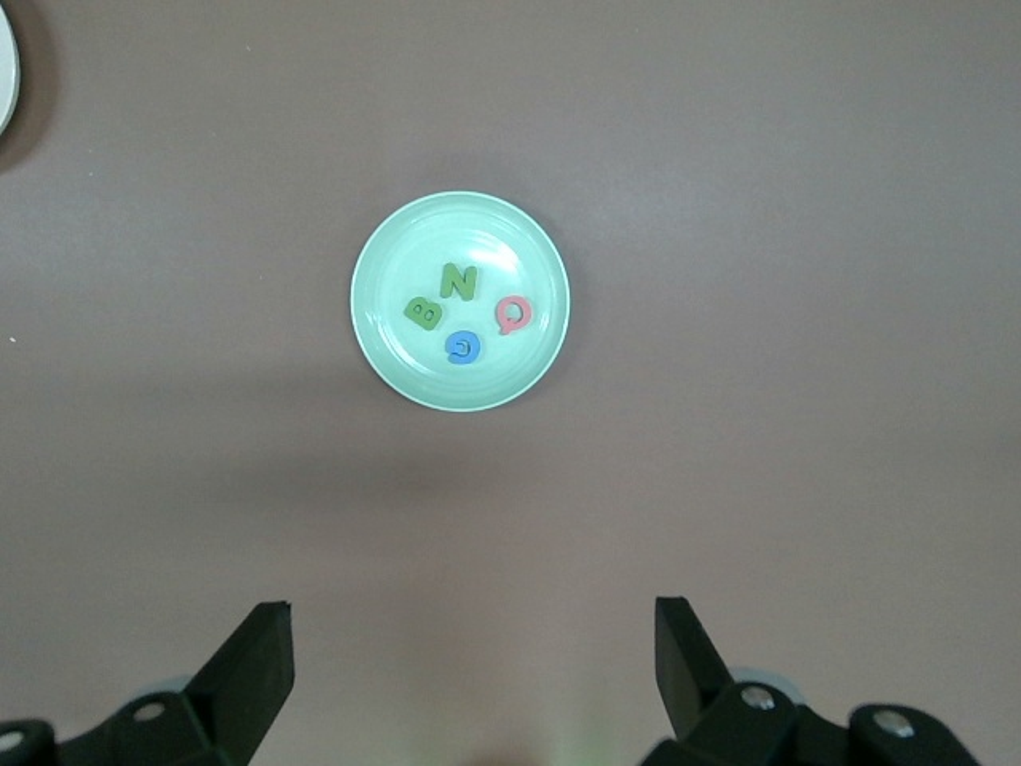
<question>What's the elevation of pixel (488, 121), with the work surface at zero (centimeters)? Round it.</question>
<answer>0 cm</answer>
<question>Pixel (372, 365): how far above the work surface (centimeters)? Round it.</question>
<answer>3 cm</answer>
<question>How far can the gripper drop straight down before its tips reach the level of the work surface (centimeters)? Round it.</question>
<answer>44 cm</answer>
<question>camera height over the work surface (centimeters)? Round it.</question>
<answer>59 cm</answer>
